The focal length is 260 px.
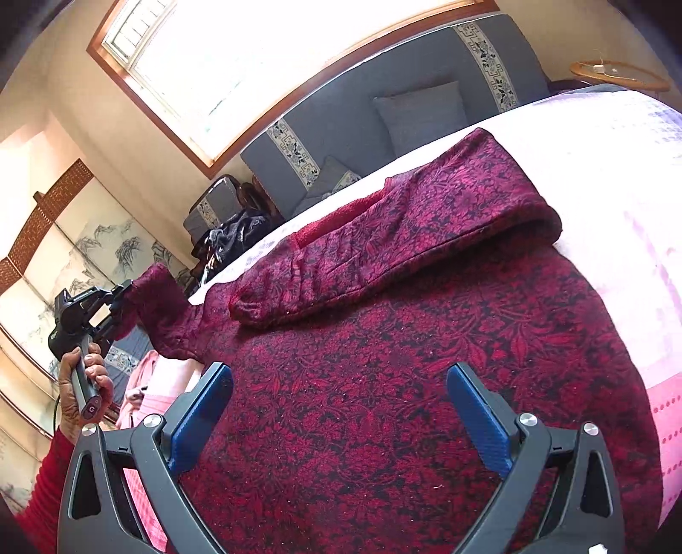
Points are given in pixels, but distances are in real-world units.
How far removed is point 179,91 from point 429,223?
1937 millimetres

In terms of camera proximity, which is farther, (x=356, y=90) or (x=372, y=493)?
(x=356, y=90)

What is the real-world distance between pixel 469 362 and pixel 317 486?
0.12m

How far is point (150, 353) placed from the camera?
1.18 metres

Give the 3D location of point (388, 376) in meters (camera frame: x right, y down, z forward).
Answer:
(0.031, 0.056, 0.158)

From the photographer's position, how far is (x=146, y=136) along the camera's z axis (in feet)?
3.84

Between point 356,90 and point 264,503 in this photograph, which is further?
point 356,90

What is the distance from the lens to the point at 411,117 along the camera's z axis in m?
0.81

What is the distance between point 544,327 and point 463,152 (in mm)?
193

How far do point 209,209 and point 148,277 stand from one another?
50.13 inches

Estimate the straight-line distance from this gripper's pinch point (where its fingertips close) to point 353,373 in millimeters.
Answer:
56

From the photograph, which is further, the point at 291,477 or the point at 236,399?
the point at 236,399

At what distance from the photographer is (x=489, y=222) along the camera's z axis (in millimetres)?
149

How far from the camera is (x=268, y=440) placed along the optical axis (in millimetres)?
188

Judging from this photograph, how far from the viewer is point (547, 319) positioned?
10.6 centimetres

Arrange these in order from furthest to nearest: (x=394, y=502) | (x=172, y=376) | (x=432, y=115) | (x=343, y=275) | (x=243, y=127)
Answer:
(x=243, y=127) → (x=432, y=115) → (x=172, y=376) → (x=343, y=275) → (x=394, y=502)

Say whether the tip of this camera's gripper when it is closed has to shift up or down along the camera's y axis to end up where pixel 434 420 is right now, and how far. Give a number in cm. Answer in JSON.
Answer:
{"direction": "down", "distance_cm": 3.3}

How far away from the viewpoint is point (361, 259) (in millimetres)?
246

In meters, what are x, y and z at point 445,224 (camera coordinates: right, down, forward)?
(0.080, -0.047, 0.182)

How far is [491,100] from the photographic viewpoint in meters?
0.71

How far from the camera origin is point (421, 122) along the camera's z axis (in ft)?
2.64

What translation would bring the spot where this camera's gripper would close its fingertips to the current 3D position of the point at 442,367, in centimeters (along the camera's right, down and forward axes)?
(5.7, 0.8, 0.6)

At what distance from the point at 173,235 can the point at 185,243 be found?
0.401ft

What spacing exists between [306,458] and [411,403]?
8.5 cm

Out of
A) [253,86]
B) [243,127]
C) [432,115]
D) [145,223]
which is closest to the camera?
[432,115]

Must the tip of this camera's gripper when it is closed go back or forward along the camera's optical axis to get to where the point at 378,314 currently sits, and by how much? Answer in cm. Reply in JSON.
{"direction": "forward", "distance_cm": 7.0}

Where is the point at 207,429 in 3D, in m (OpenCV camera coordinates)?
(-0.051, 0.055, 0.082)
